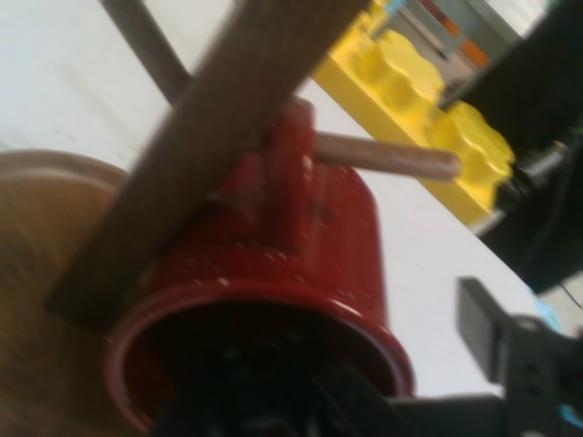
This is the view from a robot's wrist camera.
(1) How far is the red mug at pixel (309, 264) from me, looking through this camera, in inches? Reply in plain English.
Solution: The scene depth at the red mug at pixel (309, 264) is 5.9 inches.
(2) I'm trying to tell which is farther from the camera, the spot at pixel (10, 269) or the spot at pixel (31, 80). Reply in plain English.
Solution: Of the spot at pixel (10, 269) and the spot at pixel (31, 80), the one farther from the camera is the spot at pixel (31, 80).
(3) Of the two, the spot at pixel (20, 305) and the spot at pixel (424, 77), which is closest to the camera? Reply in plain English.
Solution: For the spot at pixel (20, 305) versus the spot at pixel (424, 77), closer to the camera is the spot at pixel (20, 305).
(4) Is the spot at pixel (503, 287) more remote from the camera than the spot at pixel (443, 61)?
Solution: No.
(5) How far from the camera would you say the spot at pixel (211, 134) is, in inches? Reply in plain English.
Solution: The scene depth at the spot at pixel (211, 134) is 5.9 inches.
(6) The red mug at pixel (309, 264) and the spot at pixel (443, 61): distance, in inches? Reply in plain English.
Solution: Between the red mug at pixel (309, 264) and the spot at pixel (443, 61), the distance is 100.4 inches.
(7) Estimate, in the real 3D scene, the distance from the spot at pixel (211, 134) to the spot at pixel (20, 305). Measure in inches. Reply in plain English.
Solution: The estimated distance from the spot at pixel (20, 305) to the spot at pixel (211, 134) is 4.9 inches.
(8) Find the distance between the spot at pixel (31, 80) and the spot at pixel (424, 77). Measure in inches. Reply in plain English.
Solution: In the real scene, the spot at pixel (31, 80) and the spot at pixel (424, 77) are separated by 23.9 inches, point to point.
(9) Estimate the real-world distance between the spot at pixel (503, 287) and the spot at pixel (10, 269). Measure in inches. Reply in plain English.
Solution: A string stretched from the spot at pixel (503, 287) to the spot at pixel (10, 269) would measure 15.7 inches.
